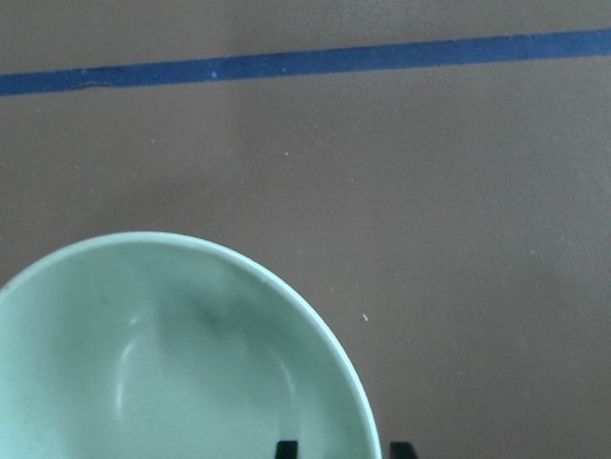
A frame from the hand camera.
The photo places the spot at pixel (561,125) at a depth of 17 centimeters.
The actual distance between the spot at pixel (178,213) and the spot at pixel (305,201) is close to 5 centimeters.
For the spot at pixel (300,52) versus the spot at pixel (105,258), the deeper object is the spot at pixel (300,52).
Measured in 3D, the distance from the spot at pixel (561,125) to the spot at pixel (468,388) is 11 centimeters.
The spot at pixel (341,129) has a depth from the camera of 18 centimeters.
